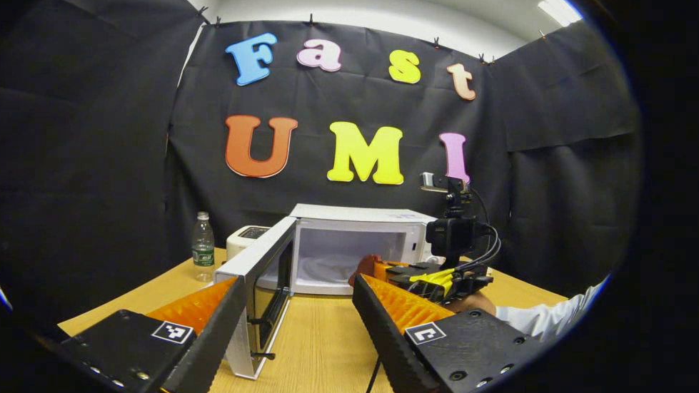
Can the camera see the table right now? Return a boolean. True
